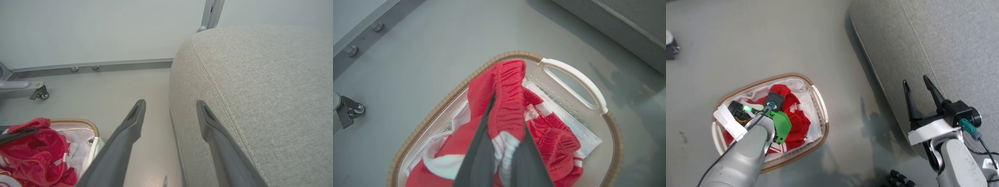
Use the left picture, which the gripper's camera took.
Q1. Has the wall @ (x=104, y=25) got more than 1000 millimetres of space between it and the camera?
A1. nope

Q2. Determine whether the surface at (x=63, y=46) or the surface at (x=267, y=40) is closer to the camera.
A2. the surface at (x=267, y=40)

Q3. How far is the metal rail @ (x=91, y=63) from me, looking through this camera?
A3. 635 millimetres

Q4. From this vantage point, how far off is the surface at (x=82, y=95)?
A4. 595 millimetres

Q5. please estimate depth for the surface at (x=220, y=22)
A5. 560 millimetres

